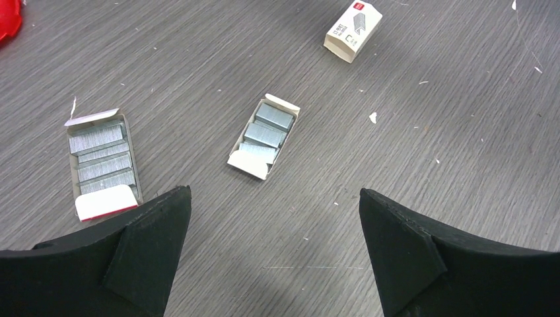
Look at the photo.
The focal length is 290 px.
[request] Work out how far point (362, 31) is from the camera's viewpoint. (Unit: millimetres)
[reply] Somewhere near 250 mm.
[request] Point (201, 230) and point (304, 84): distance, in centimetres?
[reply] It comes to 14.5 cm.
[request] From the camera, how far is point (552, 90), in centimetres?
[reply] Maybe 26.9 cm.
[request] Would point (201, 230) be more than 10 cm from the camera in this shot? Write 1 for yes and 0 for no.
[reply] 1
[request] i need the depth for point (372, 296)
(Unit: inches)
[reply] It's 7.5 in away.
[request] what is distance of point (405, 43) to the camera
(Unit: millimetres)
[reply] About 273 mm from the camera.
